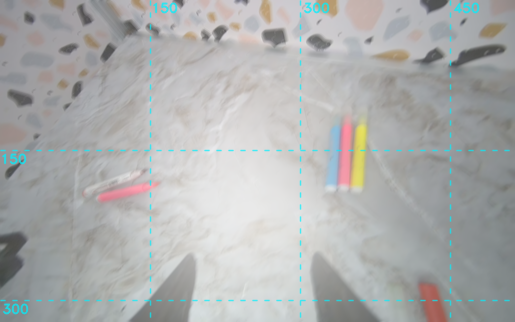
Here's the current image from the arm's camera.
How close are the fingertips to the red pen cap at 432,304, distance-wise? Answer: 22.4 centimeters
